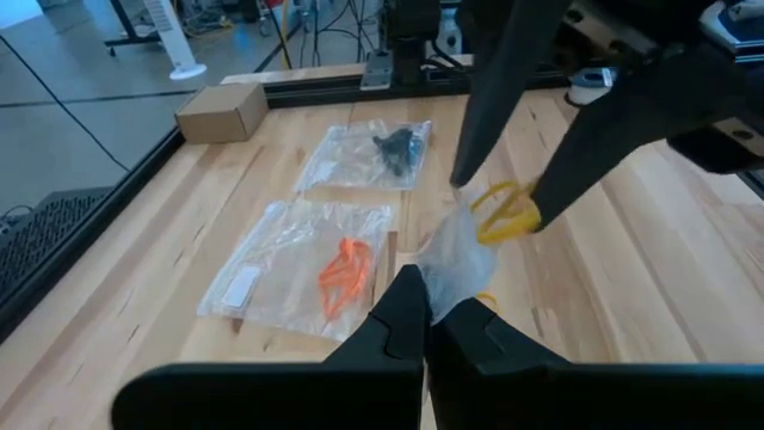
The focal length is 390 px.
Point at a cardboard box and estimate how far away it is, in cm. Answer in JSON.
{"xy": [219, 118], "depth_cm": 57.6}
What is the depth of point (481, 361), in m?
0.058
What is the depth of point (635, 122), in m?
0.127
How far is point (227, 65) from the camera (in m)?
3.085
